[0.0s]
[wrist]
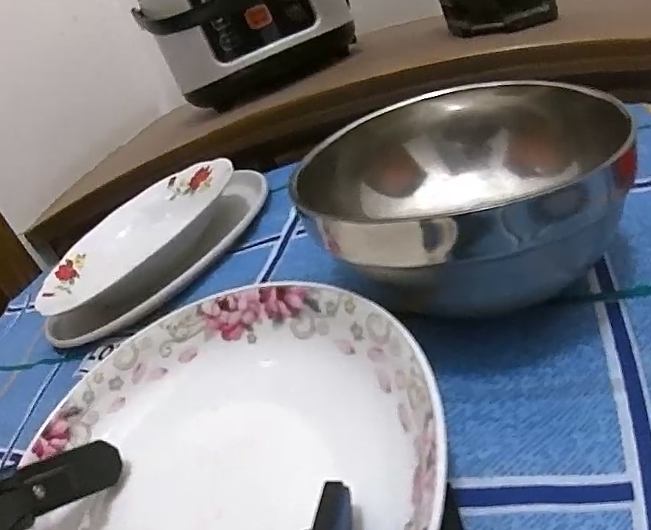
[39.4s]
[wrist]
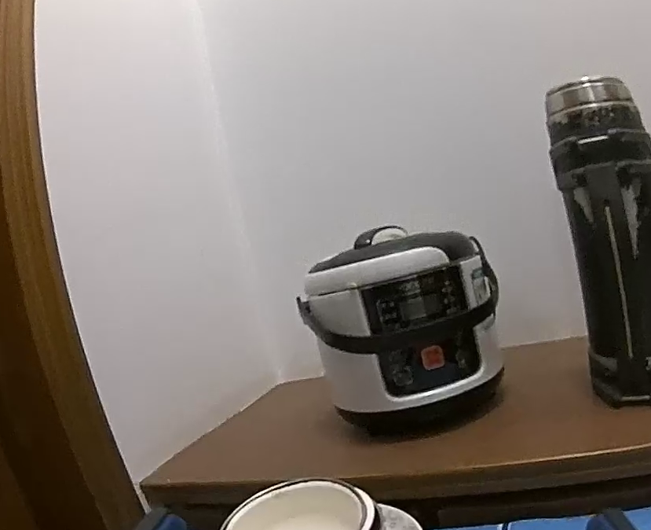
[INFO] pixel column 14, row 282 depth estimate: 47.6 cm
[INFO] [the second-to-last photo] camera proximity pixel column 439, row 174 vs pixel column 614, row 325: pixel column 614, row 325
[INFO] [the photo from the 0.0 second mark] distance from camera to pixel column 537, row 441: 11.9 cm
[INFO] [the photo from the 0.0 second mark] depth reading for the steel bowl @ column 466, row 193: 20.6 cm
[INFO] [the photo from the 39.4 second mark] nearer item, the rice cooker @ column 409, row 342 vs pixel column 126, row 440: the rice cooker @ column 409, row 342
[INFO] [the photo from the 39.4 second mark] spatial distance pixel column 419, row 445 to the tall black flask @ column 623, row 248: 27.7 cm
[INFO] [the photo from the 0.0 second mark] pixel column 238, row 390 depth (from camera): 17.9 cm
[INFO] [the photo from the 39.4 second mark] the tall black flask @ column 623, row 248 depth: 37.1 cm
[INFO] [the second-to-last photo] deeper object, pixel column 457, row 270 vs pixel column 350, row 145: pixel column 350, row 145
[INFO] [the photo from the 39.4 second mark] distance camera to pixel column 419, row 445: 44.8 cm
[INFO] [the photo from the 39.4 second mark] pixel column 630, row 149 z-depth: 37.4 cm
